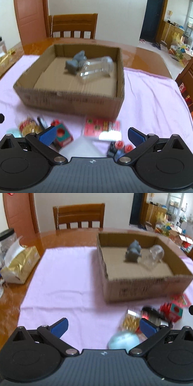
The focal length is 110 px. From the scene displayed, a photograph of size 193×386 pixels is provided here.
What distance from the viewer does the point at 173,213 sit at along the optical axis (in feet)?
8.188

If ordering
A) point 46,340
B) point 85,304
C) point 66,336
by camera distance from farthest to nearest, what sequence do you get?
point 85,304, point 66,336, point 46,340

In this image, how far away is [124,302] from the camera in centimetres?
25.5

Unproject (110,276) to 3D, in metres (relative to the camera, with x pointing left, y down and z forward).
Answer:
(-0.036, -0.034, 0.291)

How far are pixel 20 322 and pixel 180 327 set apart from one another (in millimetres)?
365

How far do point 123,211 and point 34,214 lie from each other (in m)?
1.649

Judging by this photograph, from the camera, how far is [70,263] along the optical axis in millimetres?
345

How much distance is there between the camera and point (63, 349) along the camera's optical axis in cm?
6.2

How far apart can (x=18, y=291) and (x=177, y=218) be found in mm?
4485

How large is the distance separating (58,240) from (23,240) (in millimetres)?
276

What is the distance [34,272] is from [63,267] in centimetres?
10.0

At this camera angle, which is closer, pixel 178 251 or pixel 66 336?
pixel 66 336

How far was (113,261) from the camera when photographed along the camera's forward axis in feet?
1.101

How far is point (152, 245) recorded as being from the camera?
1.326 feet

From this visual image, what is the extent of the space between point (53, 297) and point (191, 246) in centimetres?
225.8

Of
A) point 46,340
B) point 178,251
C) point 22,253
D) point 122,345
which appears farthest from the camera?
point 178,251

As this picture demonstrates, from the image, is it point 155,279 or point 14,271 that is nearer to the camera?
point 155,279

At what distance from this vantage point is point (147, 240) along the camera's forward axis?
0.385m

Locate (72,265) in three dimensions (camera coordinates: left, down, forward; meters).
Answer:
(0.075, -0.076, 0.340)

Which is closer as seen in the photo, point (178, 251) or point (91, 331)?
point (91, 331)

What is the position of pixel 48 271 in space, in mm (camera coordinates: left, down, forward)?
(150, -58, 324)

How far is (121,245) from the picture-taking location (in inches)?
15.82

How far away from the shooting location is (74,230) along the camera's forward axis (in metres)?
0.542
